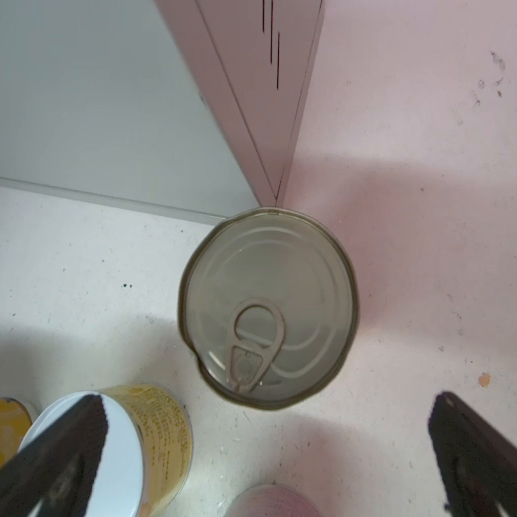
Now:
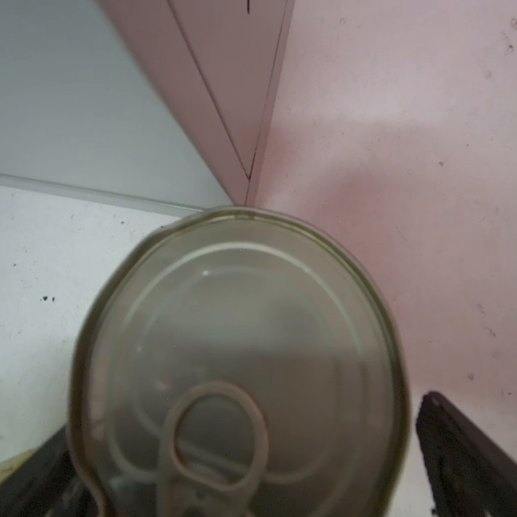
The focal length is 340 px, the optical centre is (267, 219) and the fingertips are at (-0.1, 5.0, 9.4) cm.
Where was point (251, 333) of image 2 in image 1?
[276, 279]
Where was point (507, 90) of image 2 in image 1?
[474, 135]
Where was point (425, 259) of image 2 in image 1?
[408, 261]
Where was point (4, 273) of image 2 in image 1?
[95, 267]
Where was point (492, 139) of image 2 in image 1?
[462, 171]
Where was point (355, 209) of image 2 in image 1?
[356, 223]
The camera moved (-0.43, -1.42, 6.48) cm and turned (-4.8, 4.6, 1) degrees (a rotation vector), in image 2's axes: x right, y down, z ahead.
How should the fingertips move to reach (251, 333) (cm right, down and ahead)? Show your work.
Same point in image 1: (276, 279)
Lens distortion: small
Corrected for the turn = (276, 279) rotated by (4.8, -4.6, -1) degrees = (250, 250)
Shift in y = 250 − 333 = -83 px
Pixels from centre = 250 − 219 = 31 px
Depth = (focal length × move down − pixels from centre × move ahead) ÷ shift = (340 × (-1.42) − 31 × 6.48) ÷ (-83) = (-482.8 − 200.88) ÷ (-83) = -683.68 ÷ (-83) = 8.2 cm
Right of the camera ≈ -0.4 cm
Down from the camera ≈ 2.6 cm
Offset = (right, down, depth) − fingertips = (-0.4, 2.6, 8.2) − (-0.1, 5.0, 9.4) = (-0.3, -2.4, -1.2) cm
Is that point where the fingertips would close? no
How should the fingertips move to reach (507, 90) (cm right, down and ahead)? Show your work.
Same point in image 1: (474, 135)
Lens distortion: small
Corrected for the turn = (474, 135) rotated by (4.8, -4.6, -1) degrees = (441, 105)
Shift in x = 441 − 507 = -66 px
Pixels from centre = 441 − 267 = 174 px
Depth = (focal length × move right − pixels from centre × move ahead) ÷ shift = (340 × (-0.43) − 174 × 6.48) ÷ (-66) = (-146.2 − 1127.52) ÷ (-66) = -1273.72 ÷ (-66) = 19.3 cm
Right of the camera ≈ 13.7 cm
Down from the camera ≈ -6.9 cm
Offset = (right, down, depth) − fingertips = (13.7, -6.9, 19.3) − (-0.1, 5.0, 9.4) = (13.8, -11.9, 9.9) cm
Is that point where the fingertips would close? no
